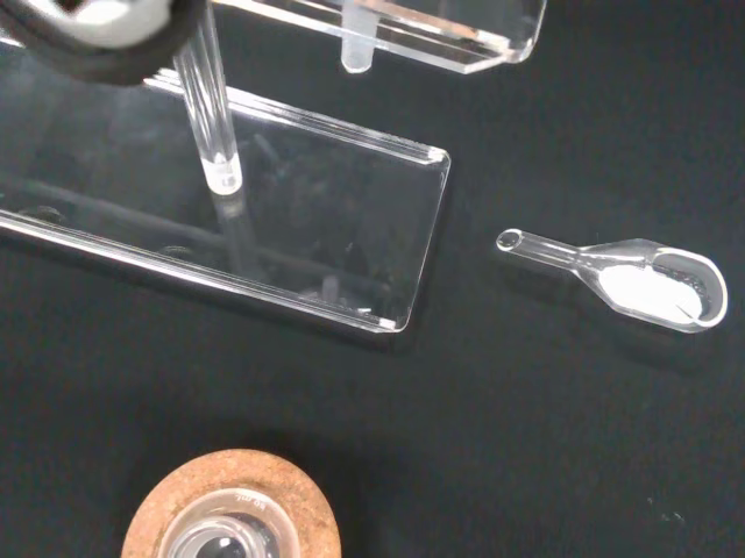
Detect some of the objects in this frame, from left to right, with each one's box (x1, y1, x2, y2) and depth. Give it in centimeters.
- glass test tube: [173, 1, 242, 195], 24.7 cm
- glass weighing funnel: [215, 0, 546, 73], 15.1 cm
- glass weighing funnel: [496, 229, 728, 334], 32.5 cm
- white powder: [598, 265, 703, 324], 32.6 cm

